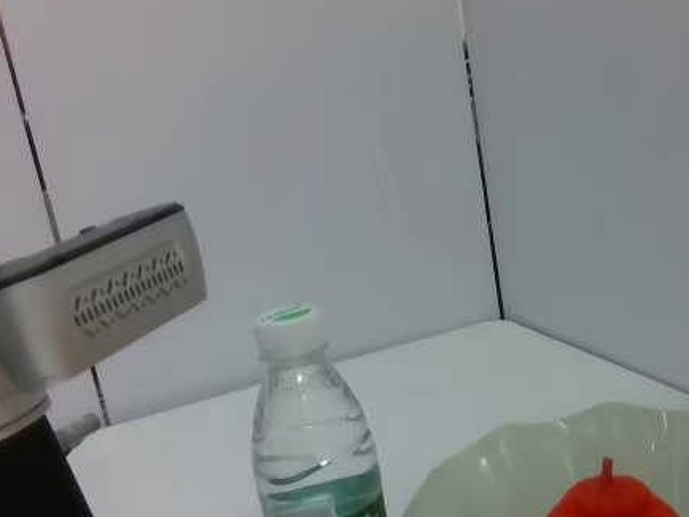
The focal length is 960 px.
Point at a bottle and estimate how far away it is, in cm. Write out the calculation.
Location: (315, 457)
Endpoints: (260, 498), (379, 476)
Span in the image = √((379 − 260)² + (498 − 476)²) = 121 px
Real span ≈ 5.7 cm
Distance = focal length × real span / span in the image = 960 × 5.7 / 121 = 45.2 cm
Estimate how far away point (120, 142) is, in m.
0.826
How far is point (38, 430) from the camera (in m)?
0.386
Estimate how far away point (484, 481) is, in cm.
57.1
